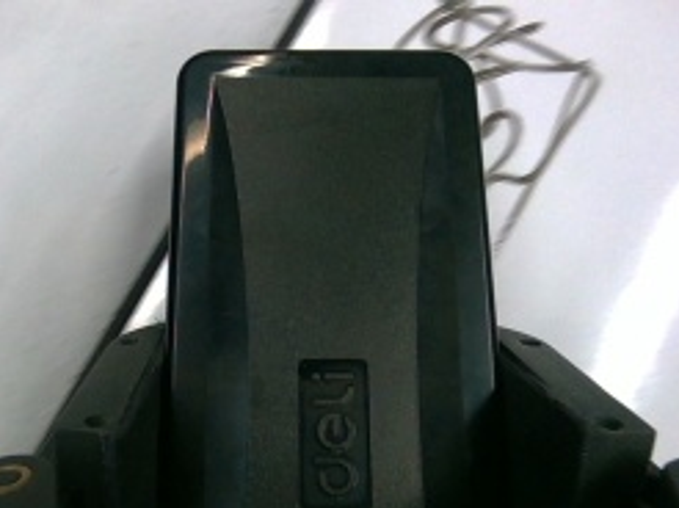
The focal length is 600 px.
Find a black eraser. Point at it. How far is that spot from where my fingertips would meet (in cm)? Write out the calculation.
Where the fingertips would meet: at (321, 371), depth ≈ 11.4 cm
Black eraser: at (327, 360), depth ≈ 7.7 cm
Forward = object depth - fingertip depth = 7.7 - 11.4 = -3.7 cm
Right of the fingertips ≈ -0.2 cm
Down from the fingertips ≈ -0.4 cm
Total distance = √(forward² + right² + down²) = √((-3.7)² + (-0.2)² + (-0.4)²) = 3.7 cm
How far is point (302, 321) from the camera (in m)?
0.08
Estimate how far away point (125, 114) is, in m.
0.14
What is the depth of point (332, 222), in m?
0.08
